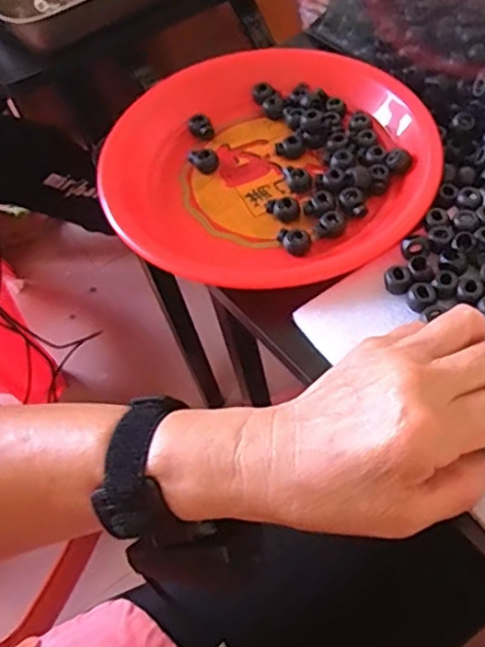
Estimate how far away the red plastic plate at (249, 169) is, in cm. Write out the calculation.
Opposite edges: (96, 169), (444, 169)
Real span: about 24.6 cm
Span in the image = 444 - 96 = 348 px
Focal length: about 630 px
Distance = focal length * real span / span in the image = 630 * 24.6 / 348 = 44.5 cm
